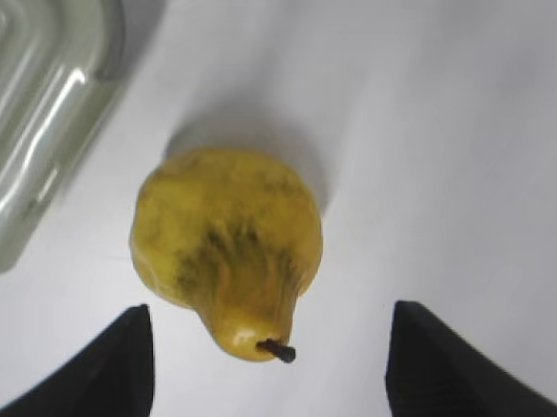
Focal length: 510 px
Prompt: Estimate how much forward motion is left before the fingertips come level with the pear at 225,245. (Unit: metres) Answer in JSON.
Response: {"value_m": 0.057}

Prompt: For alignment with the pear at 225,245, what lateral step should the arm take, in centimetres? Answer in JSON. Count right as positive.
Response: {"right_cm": -1.4}

